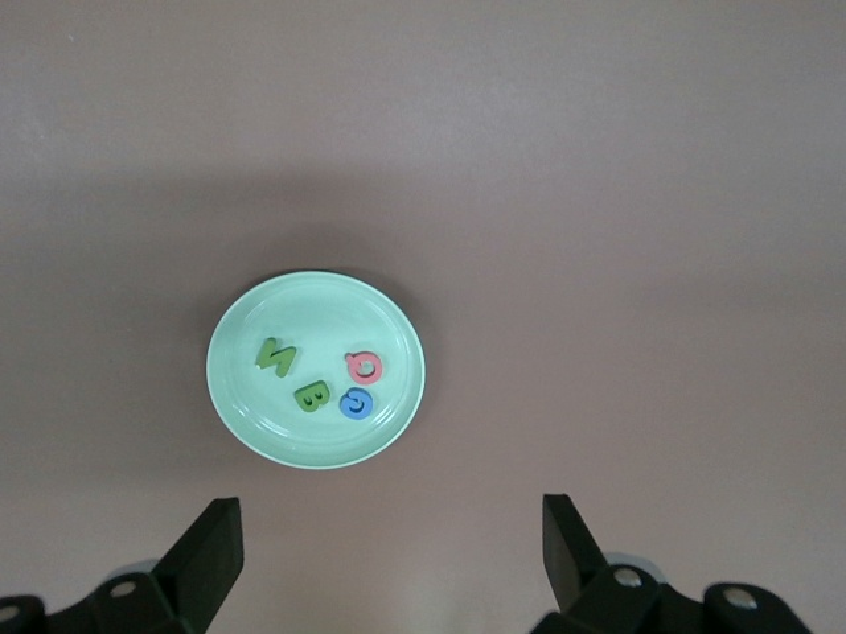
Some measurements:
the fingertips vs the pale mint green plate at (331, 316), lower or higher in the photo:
lower
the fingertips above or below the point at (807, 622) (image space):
above
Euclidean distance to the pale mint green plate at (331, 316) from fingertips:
0.327 m
